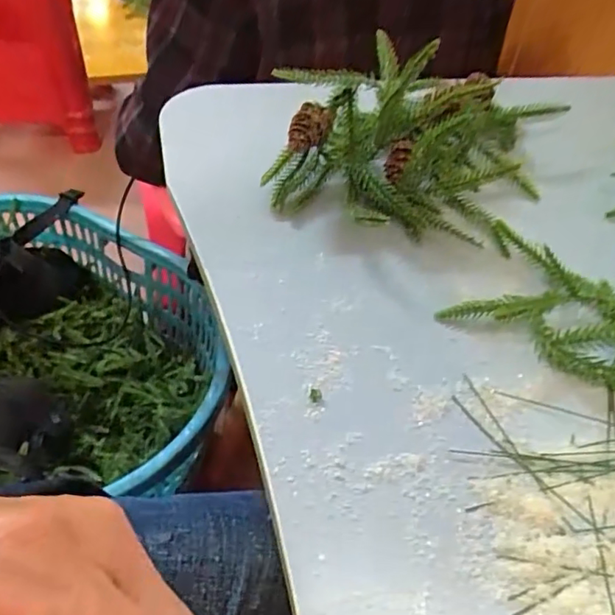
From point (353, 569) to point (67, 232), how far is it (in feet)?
3.102

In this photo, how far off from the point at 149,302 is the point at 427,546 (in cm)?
84.2

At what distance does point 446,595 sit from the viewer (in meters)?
0.225

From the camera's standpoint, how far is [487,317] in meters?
0.322

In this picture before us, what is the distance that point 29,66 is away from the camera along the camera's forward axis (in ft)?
4.552

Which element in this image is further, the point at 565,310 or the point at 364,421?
the point at 565,310

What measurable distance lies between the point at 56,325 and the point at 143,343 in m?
0.143

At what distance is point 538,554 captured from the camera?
0.776 ft

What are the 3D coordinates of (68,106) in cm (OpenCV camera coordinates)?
(-65.9, -55.3, 154.7)

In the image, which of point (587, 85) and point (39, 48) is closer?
point (587, 85)

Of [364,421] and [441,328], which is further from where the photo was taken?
[441,328]

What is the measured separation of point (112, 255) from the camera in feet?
3.345

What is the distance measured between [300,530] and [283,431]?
4.7 cm

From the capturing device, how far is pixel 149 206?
0.832 metres

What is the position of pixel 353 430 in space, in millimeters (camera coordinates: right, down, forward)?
(22, 59, 270)

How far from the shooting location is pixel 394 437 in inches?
10.60

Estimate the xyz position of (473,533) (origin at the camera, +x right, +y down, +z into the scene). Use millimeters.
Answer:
(71, 97, 242)

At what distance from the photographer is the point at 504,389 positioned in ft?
0.960

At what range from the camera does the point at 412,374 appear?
0.967ft

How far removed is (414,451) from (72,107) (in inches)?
62.68

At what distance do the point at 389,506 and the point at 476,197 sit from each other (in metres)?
0.230

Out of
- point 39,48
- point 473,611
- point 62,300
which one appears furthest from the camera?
point 39,48

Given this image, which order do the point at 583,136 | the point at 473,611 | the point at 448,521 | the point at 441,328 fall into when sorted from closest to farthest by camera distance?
the point at 473,611
the point at 448,521
the point at 441,328
the point at 583,136
